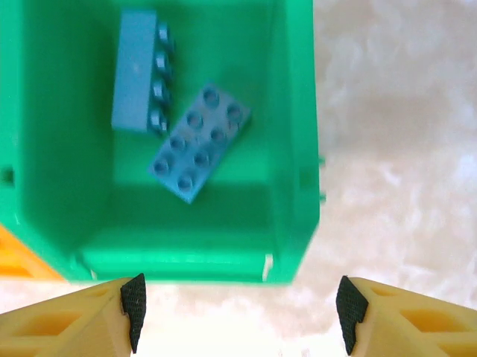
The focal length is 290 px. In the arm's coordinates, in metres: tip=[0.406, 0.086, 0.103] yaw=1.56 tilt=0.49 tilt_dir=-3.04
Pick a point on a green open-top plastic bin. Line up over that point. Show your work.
Green open-top plastic bin: pixel (82, 200)
Going straight down, the gripper lands at: (245, 257)
Offset right in the image ≈ -0.084 m
Offset up in the image ≈ 0.028 m
Image right, in the arm's axes = (cos(yaw), sin(yaw)) = (cos(1.56), sin(1.56)) = (0.011, 1.000)
Image up, in the arm's axes = (-sin(yaw), cos(yaw)) = (-1.000, 0.011)
Move = offset right × image right + offset up × image up = -0.084 × (0.011, 1.000) + 0.028 × (-1.000, 0.011) = (-0.029, -0.084) m
New position = tip + move = (0.406, 0.086) + (-0.029, -0.084) = (0.377, 0.002) m
Distance to move = √((-0.029)² + (-0.084)²) = 0.089 m
Lined up before moving (within 0.02 m)? 0.089 ≥ 0.02, so no
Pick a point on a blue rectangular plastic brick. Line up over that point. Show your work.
Blue rectangular plastic brick: pixel (203, 135)
Going straight down, the gripper lands at: (245, 257)
Offset right in the image ≈ -0.025 m
Offset up in the image ≈ 0.064 m
Image right, in the arm's axes = (cos(yaw), sin(yaw)) = (cos(1.56), sin(1.56)) = (0.011, 1.000)
Image up, in the arm's axes = (-sin(yaw), cos(yaw)) = (-1.000, 0.011)
Move = offset right × image right + offset up × image up = -0.025 × (0.011, 1.000) + 0.064 × (-1.000, 0.011) = (-0.064, -0.024) m
New position = tip + move = (0.406, 0.086) + (-0.064, -0.024) = (0.342, 0.062) m
Distance to move = √((-0.064)² + (-0.024)²) = 0.068 m
Lined up before moving (within 0.02 m)? 0.068 ≥ 0.02, so no
